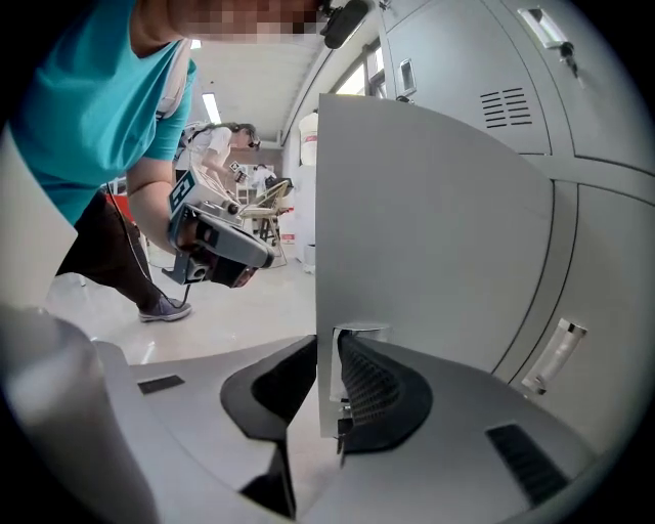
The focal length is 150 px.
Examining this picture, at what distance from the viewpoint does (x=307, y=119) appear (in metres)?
1.057

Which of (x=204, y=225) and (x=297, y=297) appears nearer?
(x=204, y=225)

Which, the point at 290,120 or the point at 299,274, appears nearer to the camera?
the point at 299,274

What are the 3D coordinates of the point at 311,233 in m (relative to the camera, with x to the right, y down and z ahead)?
(-0.154, -0.230, 1.274)

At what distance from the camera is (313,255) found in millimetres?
1172

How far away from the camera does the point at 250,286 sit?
922 millimetres

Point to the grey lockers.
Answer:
[595,236]

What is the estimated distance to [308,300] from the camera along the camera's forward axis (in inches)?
30.96

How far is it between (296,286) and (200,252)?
79.0cm

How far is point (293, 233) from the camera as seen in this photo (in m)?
1.526

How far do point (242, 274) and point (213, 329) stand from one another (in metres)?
0.531

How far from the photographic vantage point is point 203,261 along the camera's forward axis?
0.180m

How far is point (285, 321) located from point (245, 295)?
358 millimetres

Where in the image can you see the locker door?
[431, 236]

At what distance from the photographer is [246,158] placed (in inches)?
135.37

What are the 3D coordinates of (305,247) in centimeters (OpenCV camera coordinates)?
(-19.7, -11.4, 122.3)

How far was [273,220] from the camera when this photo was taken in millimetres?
1541

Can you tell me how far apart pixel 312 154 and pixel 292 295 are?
3.797 feet

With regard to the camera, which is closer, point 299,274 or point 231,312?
point 231,312
